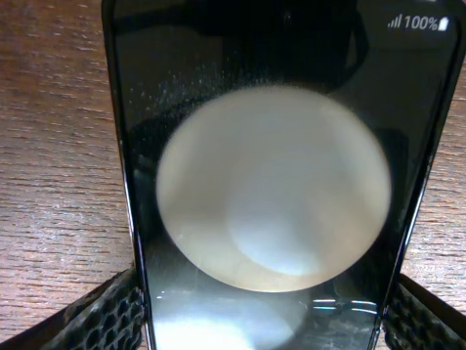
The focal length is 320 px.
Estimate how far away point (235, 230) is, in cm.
7.5
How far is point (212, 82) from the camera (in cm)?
6.3
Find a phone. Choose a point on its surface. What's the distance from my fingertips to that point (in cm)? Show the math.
Where the fingertips would meet: at (266, 289), depth ≈ 9.5 cm
Phone: at (370, 53), depth ≈ 6.2 cm
Forward = object depth − fingertip depth = 6.2 − 9.5 = -3.3 cm
Right of the fingertips ≈ 2.1 cm
Down from the fingertips ≈ -5.8 cm
Straight-line distance = √(forward² + right² + down²) = √((-3.3)² + 2.1² + (-5.8)²) = 7.0 cm
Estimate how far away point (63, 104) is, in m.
0.08
